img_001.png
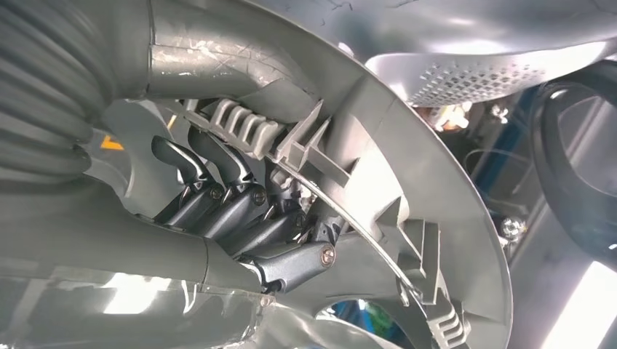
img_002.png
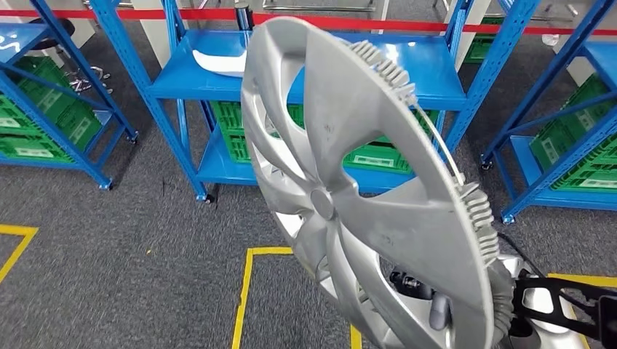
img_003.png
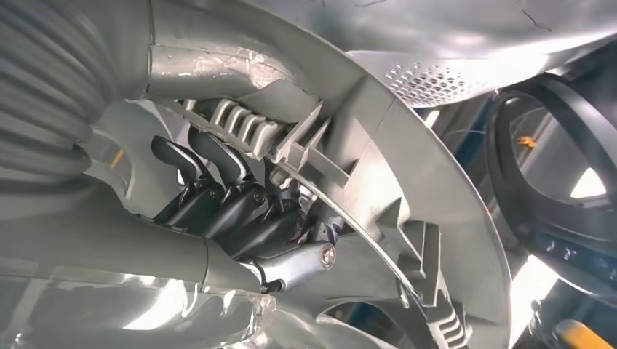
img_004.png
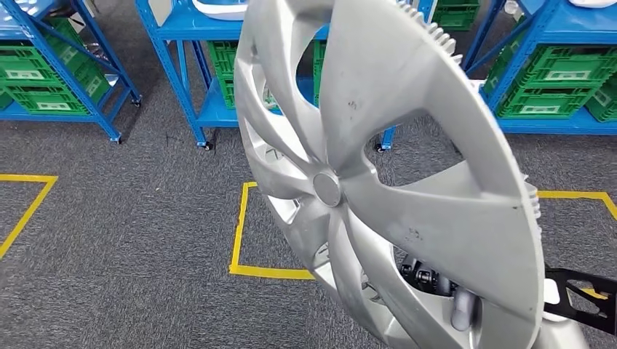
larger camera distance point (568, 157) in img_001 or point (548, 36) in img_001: point (568, 157) in img_001
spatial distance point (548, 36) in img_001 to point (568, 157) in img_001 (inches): 7.7
